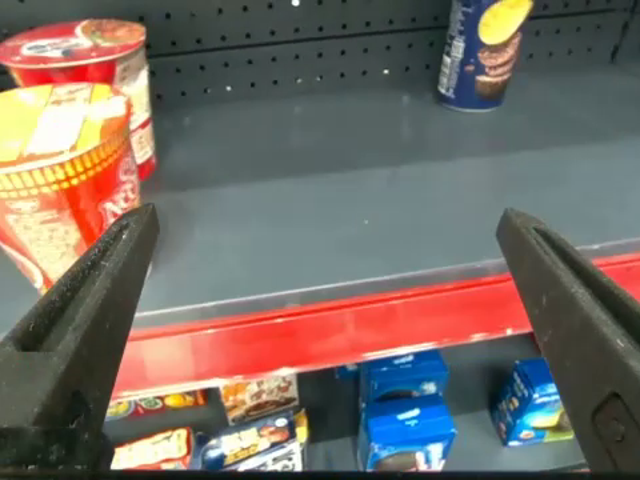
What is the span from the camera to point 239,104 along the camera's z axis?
437 millimetres

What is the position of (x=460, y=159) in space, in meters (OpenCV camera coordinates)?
(0.113, -0.065, 0.360)

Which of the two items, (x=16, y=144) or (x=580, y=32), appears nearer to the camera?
(x=16, y=144)

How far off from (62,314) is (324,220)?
22.7 cm

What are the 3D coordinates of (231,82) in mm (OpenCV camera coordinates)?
(-89, -158, 432)

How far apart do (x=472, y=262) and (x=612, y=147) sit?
201mm

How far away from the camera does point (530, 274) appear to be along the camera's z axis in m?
0.11

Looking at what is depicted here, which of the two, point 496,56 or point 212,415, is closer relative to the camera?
point 496,56

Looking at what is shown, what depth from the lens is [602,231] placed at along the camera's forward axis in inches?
11.55

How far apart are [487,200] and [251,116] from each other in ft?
0.75

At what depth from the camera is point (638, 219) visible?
303mm

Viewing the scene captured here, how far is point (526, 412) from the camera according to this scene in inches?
21.32

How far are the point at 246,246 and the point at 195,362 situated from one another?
0.08 meters

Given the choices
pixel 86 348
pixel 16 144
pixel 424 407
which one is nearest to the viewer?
pixel 86 348

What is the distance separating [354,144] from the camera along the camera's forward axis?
377 millimetres

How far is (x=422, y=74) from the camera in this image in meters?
0.46

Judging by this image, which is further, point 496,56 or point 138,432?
point 138,432

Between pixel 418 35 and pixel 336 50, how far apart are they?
8.2 centimetres

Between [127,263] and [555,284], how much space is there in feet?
0.32

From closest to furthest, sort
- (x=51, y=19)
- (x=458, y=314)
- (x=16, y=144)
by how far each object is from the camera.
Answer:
(x=16, y=144)
(x=458, y=314)
(x=51, y=19)

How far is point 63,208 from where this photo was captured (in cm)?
19.2

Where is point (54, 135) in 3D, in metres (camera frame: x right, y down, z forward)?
(-0.121, -0.048, 0.191)

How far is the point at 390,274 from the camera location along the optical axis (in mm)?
264
